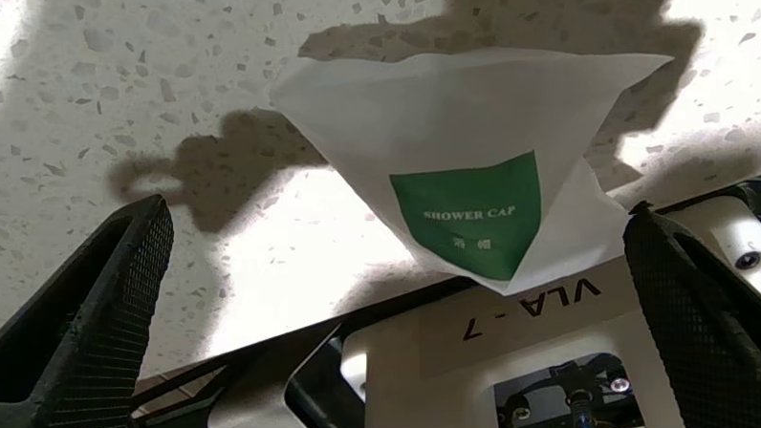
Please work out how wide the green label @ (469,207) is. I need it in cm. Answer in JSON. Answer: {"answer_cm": 2.7}
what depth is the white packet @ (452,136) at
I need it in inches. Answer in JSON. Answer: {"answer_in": 4.6}
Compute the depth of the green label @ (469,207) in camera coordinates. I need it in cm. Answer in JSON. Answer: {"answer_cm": 12.3}
